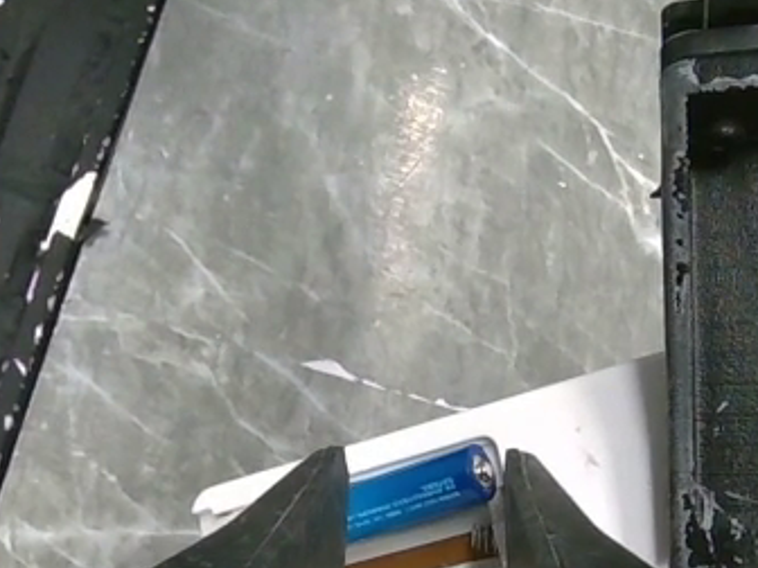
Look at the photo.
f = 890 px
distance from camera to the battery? 0.156 m
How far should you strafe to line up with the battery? Right by 0.001 m
